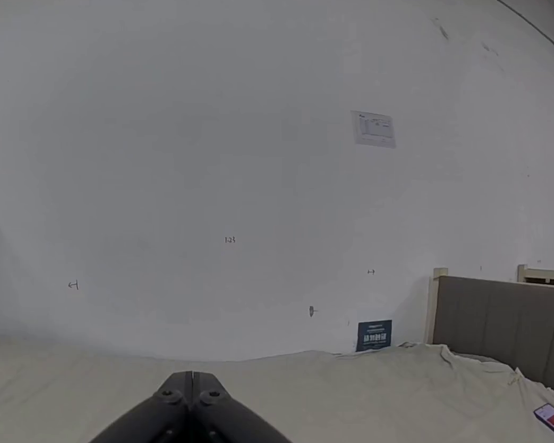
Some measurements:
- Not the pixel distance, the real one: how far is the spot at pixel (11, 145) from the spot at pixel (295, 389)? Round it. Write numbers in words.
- Five feet
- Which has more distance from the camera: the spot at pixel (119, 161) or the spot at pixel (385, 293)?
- The spot at pixel (385, 293)
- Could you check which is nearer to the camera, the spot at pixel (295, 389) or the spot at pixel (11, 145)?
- The spot at pixel (295, 389)
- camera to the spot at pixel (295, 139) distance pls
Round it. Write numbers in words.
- Four feet
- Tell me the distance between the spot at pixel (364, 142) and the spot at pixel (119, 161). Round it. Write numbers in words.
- Three feet
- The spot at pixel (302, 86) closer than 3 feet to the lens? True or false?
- False
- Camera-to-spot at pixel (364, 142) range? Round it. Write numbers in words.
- Four feet
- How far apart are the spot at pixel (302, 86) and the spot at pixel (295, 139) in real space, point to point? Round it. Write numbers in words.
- One foot
